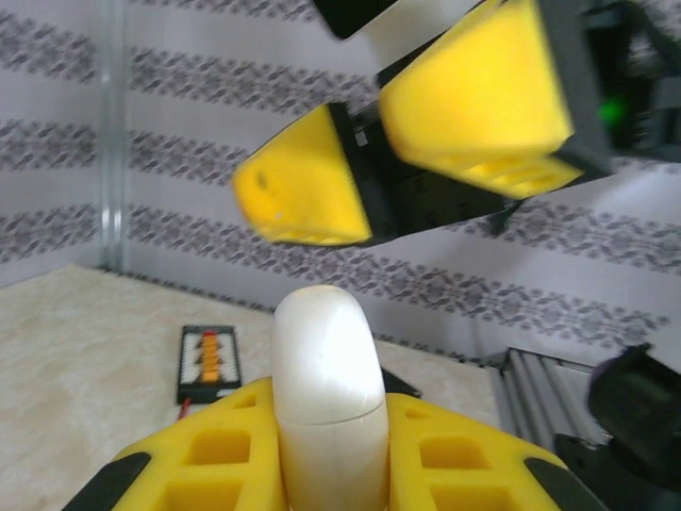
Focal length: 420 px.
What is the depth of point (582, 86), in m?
0.10
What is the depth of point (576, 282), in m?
0.62
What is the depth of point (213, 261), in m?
0.76
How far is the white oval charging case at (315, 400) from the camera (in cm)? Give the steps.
Physical span ≈ 1.9 cm
Edges: (273, 404), (385, 394)
Span in pixels = sqrt((385 - 273)^2 + (404 - 394)^2) = 112 px
Distance from the camera = focal length * physical span / span in pixels = 420 * 1.9 / 112 = 7.1 cm
